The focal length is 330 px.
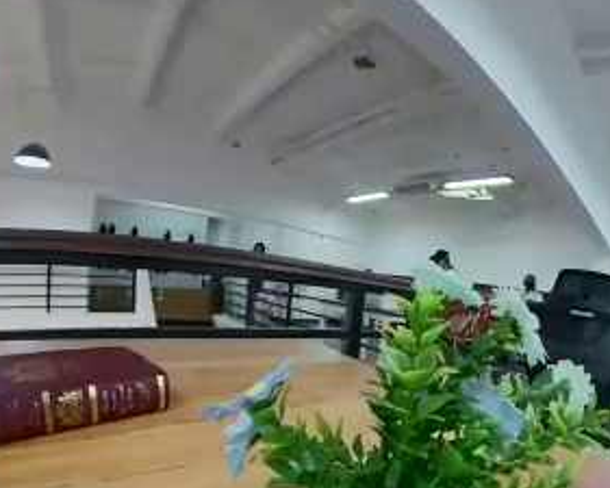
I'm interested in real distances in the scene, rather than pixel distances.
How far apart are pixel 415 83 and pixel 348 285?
3.093 meters

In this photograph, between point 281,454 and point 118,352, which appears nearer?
point 281,454

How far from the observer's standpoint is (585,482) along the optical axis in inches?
4.01

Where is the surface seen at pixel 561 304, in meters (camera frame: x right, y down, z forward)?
(0.989, 0.181, 1.021)

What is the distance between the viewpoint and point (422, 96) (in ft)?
11.684

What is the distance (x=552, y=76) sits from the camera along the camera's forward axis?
2048 mm

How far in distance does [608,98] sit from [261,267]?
12.557 feet

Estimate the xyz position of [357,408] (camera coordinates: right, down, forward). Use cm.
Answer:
(6.3, 22.5, 41.4)

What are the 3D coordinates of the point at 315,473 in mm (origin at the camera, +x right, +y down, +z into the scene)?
(-1, 86, 108)

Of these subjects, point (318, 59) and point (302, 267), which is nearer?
point (302, 267)

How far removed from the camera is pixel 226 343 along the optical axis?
78.3cm

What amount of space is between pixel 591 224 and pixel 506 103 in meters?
2.367

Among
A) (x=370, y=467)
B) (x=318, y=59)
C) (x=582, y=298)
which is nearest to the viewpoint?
(x=370, y=467)

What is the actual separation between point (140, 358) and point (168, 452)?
176 mm

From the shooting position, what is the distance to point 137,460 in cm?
25.3

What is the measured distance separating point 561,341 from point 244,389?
121.6cm

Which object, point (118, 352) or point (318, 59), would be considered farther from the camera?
point (318, 59)

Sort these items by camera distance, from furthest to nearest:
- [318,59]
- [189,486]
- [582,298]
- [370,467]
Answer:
[318,59] → [582,298] → [189,486] → [370,467]

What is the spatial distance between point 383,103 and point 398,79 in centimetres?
51.0

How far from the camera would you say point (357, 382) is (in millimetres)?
542

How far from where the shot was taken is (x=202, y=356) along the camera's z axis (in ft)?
2.081

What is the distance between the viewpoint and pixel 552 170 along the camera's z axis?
2.178 metres

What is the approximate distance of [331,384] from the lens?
52.4cm
